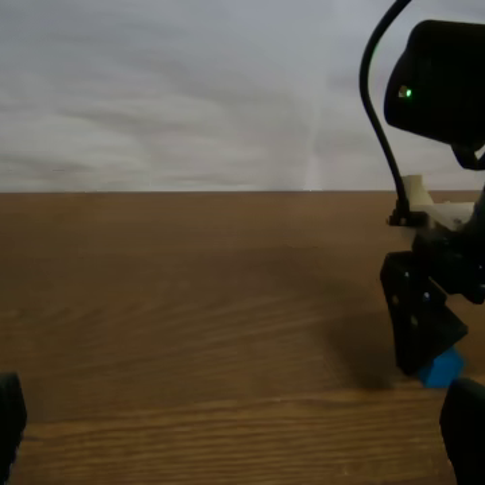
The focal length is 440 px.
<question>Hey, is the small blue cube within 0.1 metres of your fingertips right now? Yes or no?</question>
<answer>No.</answer>
